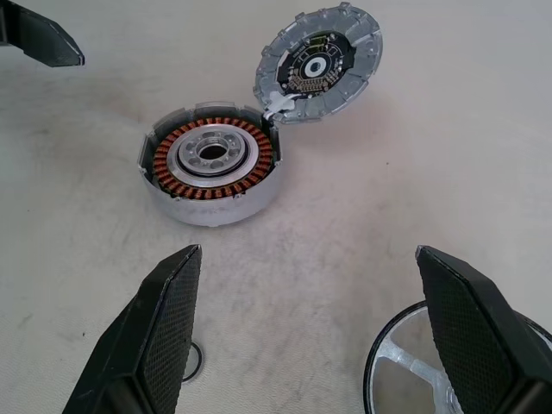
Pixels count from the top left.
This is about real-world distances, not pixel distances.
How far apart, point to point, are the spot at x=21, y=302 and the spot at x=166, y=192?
approximately 3.7 inches
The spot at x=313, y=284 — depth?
approximately 7.3 inches
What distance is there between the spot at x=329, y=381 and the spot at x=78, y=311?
approximately 5.2 inches
